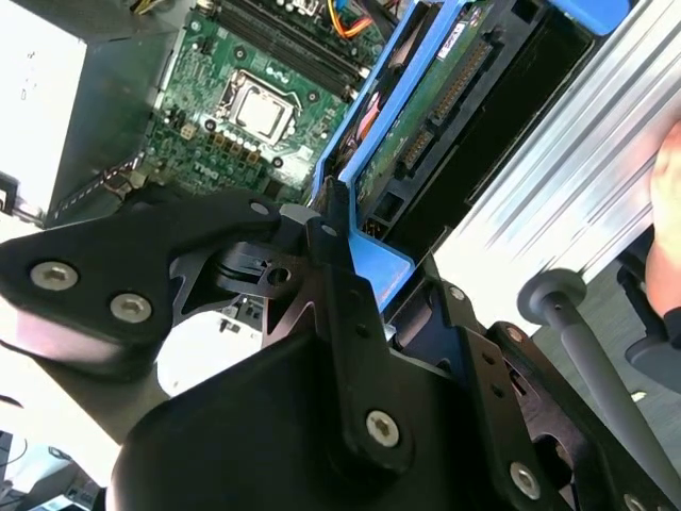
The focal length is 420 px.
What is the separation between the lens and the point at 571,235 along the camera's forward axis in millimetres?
481

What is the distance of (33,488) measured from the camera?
202.0cm

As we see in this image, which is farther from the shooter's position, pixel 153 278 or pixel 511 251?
pixel 511 251

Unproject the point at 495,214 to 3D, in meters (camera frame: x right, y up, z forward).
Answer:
(0.175, 0.042, 0.471)

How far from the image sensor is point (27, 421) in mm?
71

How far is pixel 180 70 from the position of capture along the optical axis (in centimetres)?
39.1

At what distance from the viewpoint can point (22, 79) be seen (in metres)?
0.26

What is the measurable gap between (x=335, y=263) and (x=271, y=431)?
49mm

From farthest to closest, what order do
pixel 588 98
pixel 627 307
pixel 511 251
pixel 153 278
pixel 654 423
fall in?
pixel 654 423
pixel 627 307
pixel 511 251
pixel 588 98
pixel 153 278

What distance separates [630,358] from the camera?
710mm

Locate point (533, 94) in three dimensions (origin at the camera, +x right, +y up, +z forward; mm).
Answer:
(55, 45, 118)

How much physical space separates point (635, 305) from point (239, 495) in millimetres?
1047

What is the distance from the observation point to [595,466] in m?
0.09

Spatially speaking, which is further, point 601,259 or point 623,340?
point 623,340

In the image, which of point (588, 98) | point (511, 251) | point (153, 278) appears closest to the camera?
point (153, 278)

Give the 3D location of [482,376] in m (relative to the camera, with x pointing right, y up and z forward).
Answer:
(0.031, -0.027, 0.092)

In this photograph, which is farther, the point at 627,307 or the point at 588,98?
the point at 627,307

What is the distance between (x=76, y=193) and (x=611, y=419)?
21.49 inches

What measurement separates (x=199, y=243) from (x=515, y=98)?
95mm

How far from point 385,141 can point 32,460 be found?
97.41 inches

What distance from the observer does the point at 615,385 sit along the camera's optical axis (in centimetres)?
43.0

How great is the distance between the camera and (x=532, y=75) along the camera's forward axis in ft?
0.38

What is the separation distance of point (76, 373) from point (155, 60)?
14.78 inches
